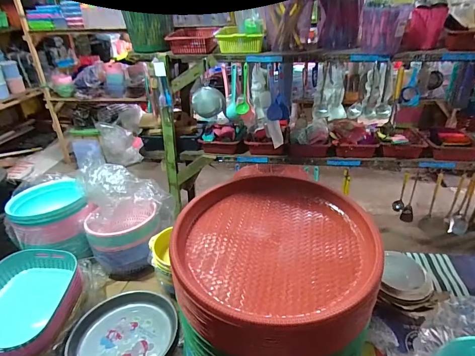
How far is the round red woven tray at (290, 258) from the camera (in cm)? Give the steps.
Endpoints: (170, 246), (382, 246)
Actual size ~ 41.8 cm
Apparent size = 382 - 170 = 212 px
Focal length ~ 320 px
Distance from the camera = focal length * actual size / apparent size = 320 * 41.8 / 212 = 63.1 cm
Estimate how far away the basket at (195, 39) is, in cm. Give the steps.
Endpoints: (165, 41), (216, 41)
Actual size ~ 26.2 cm
Apparent size = 216 - 165 = 51 px
Distance from the camera = focal length * actual size / apparent size = 320 * 26.2 / 51 = 164.4 cm
